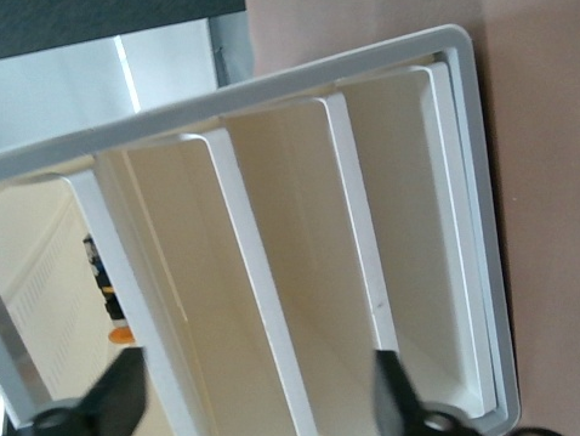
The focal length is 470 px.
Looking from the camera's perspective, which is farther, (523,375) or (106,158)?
(523,375)

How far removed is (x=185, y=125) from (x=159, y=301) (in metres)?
0.10

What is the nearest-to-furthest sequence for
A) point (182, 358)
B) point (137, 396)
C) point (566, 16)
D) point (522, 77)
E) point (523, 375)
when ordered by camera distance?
point (137, 396), point (566, 16), point (522, 77), point (182, 358), point (523, 375)

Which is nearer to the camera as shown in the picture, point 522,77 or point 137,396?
point 137,396

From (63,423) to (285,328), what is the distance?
0.561ft

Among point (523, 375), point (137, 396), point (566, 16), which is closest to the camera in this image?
point (137, 396)

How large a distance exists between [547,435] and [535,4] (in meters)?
0.21

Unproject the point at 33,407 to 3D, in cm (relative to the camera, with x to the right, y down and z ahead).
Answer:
(-13.0, 9.6, 23.8)

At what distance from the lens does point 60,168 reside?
222 mm

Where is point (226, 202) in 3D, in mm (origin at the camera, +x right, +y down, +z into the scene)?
(-34, -8, 249)

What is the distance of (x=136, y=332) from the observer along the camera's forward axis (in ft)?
0.82

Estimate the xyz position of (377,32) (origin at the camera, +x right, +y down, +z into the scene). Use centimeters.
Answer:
(6.9, -14.6, 36.4)

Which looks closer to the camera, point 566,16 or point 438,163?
point 566,16

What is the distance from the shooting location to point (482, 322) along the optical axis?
0.33 m

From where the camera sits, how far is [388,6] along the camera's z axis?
340 mm

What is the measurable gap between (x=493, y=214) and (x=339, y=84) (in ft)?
0.44

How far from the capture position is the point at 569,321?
27.2cm

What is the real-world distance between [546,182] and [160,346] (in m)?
0.23

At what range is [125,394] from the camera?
138 mm

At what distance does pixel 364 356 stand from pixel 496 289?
10.0 cm

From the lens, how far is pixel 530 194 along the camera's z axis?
10.62 inches

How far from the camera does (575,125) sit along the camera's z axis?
0.23 m

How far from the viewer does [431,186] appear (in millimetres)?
320
